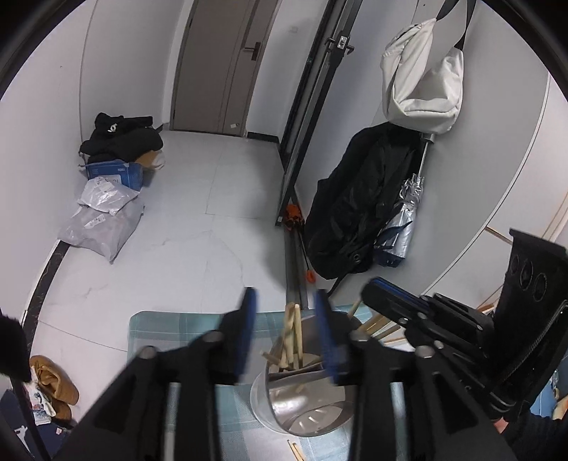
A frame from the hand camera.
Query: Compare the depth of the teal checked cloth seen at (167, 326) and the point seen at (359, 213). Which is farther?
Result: the point seen at (359, 213)
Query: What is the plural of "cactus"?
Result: Cacti or cactuses
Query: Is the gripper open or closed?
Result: Open
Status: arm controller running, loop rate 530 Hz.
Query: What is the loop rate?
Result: 530 Hz
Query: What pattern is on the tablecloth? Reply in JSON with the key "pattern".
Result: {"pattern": "checked"}
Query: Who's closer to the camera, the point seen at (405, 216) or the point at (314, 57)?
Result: the point seen at (405, 216)
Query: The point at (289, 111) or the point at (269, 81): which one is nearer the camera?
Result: the point at (269, 81)
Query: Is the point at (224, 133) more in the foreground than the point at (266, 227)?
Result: no
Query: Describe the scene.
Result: A robot gripper reaches over a small table in a white-walled room with a pale tiled floor and a closed door at the back. On the table, a utensil holder stands on a cloth. Bags hang along the right wall, and more belongings sit on the floor to the left.
